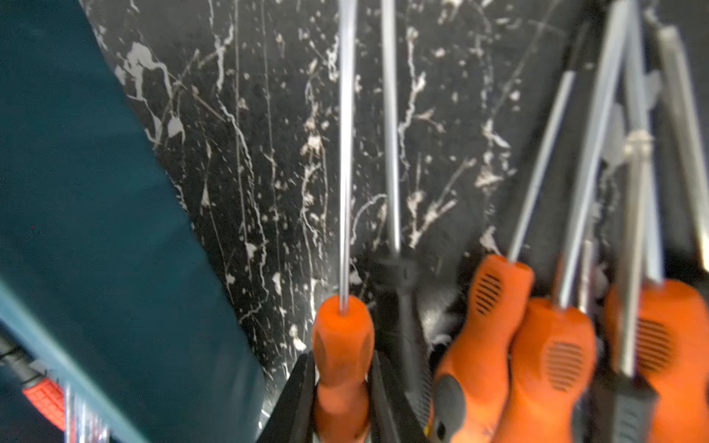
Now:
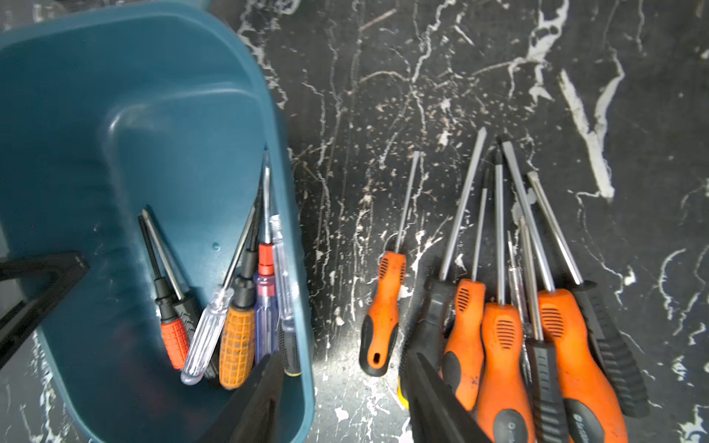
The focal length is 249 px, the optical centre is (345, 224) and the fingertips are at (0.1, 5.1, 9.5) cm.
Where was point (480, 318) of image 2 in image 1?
[516, 327]
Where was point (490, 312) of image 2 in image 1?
[539, 324]
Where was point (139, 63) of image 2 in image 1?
out of view
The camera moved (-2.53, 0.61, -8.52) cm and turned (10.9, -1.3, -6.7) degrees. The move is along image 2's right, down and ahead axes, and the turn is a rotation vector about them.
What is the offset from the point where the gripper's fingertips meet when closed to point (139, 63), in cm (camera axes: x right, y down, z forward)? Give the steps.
In image 1: out of view, so can't triangulate
Depth ≈ 15.8 cm
Right of the camera ≈ -13.1 cm
Down from the camera ≈ -9.6 cm
Offset = (right, down, depth) − fingertips = (-13.1, -9.6, 15.8) − (0.1, 5.1, 9.5) = (-13.2, -14.7, 6.3) cm
Would the fingertips close on that exact spot? no
